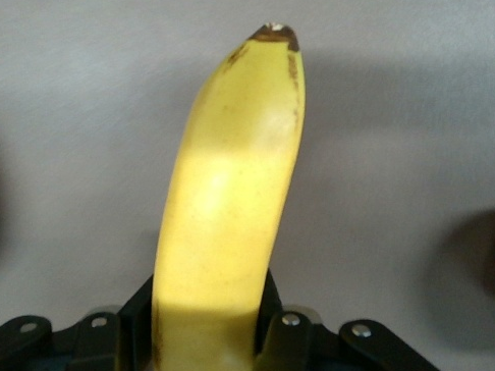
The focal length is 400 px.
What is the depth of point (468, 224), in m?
0.192
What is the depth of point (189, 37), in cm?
18.2
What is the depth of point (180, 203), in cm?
12.0
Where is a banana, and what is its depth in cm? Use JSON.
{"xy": [235, 161], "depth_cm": 11.5}
